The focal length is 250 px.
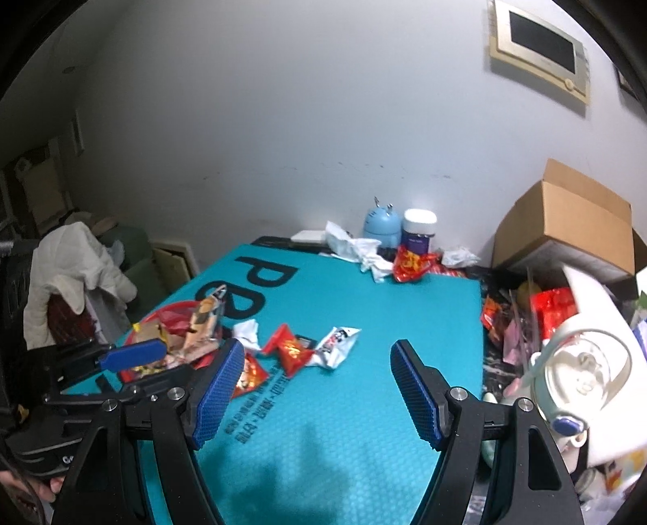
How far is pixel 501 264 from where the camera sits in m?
0.390

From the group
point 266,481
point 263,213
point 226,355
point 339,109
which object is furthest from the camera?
point 263,213

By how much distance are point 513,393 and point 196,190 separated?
94.0cm

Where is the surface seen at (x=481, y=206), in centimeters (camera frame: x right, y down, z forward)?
(33.0, -12.0, 43.9)

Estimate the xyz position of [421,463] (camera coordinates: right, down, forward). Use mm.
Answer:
(102, 203, 179)

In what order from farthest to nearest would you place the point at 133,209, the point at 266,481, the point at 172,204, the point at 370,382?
1. the point at 133,209
2. the point at 172,204
3. the point at 370,382
4. the point at 266,481

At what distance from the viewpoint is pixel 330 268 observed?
51.2 centimetres

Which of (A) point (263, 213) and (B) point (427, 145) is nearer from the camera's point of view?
(B) point (427, 145)

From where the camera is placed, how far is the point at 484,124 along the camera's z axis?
35.5 cm

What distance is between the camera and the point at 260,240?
68.8 centimetres

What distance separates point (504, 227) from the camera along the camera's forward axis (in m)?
0.386

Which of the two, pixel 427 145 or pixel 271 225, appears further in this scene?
pixel 271 225

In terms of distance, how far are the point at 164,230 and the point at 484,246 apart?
1209mm

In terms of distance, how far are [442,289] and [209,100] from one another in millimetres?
768

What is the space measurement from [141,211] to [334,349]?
1236 millimetres

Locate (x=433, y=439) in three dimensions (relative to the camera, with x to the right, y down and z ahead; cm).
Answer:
(3.5, 5.5, 5.8)

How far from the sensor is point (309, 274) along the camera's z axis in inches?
19.88

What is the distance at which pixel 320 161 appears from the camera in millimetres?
547

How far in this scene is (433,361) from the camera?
0.962 feet

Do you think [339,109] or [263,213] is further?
[263,213]

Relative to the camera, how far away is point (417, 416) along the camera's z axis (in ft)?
0.245

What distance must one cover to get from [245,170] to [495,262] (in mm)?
660

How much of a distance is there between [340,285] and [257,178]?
15.28 inches
